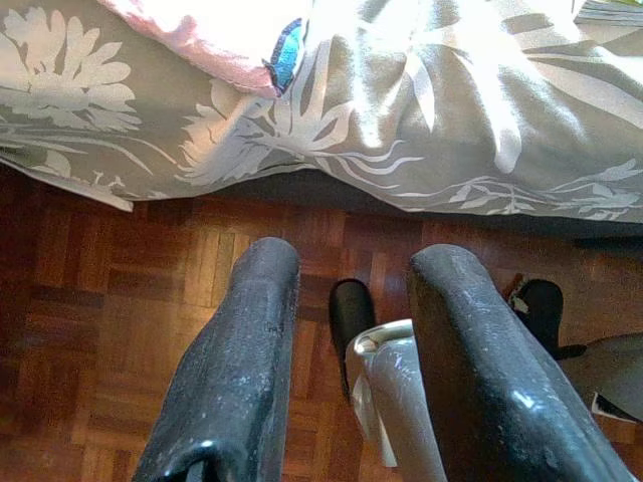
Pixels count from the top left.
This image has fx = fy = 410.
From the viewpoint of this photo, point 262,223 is 26 inches away.
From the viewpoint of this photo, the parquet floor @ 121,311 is 26 inches away.
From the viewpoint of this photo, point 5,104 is 11 inches away.
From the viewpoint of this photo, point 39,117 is 11 inches away.
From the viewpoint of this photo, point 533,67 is 9 inches away.
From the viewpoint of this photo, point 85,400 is 26 inches away.
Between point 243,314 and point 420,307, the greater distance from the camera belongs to point 420,307.
